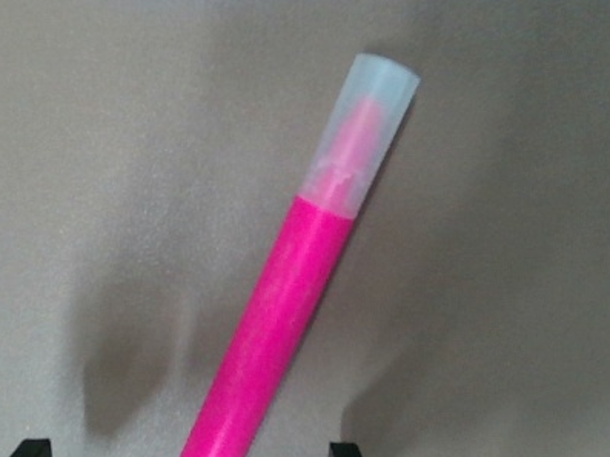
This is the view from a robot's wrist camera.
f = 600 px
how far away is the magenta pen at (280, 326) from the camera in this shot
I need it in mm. roughly 146 millimetres
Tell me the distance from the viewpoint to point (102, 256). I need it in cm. roughly 15.7 centimetres
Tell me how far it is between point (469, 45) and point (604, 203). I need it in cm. roughly 4.9 centimetres
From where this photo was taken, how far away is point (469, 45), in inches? roughly 5.8 inches
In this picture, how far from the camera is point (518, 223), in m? roughly 0.151 metres
